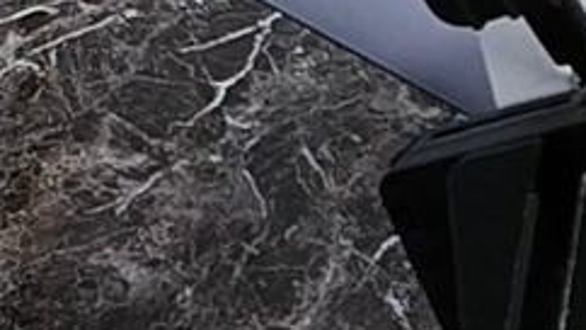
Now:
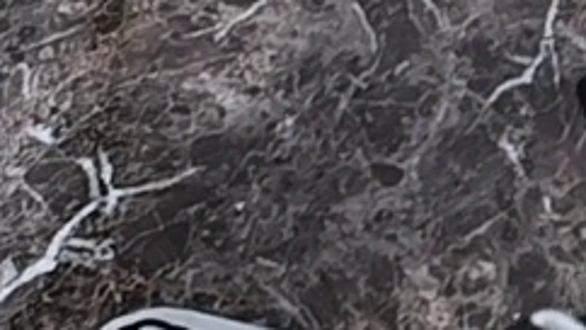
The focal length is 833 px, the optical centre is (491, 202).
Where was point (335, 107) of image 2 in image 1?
[230, 275]
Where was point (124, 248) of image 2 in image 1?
out of view
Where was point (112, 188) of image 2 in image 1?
out of view
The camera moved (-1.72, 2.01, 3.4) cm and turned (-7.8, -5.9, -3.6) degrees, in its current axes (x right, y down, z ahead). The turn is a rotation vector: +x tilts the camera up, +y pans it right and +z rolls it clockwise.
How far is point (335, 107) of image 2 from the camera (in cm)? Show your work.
Match in image 1: (230, 275)
Lens distortion: too large to triangulate
Depth by eye: about 42.3 cm
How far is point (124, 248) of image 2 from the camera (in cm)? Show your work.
Match in image 1: out of view, so can't triangulate
Depth by eye: about 32.6 cm
